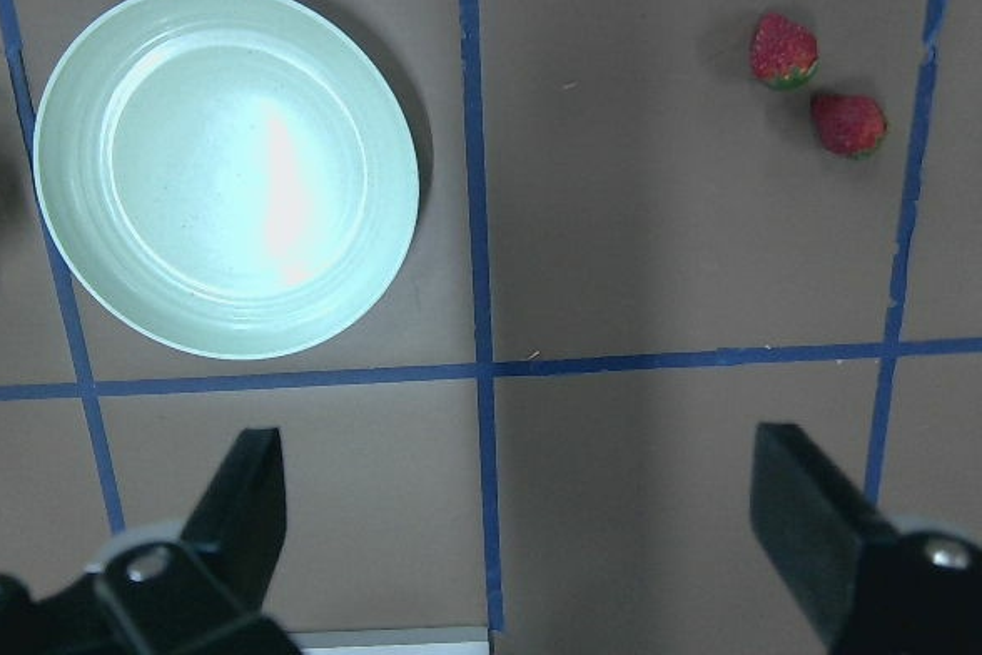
- the strawberry @ (784, 54) left-right relation to gripper: right
- the plate @ (226, 169) sideways correction (mm): left 144
- the strawberry @ (784, 54) camera depth (mm): 380
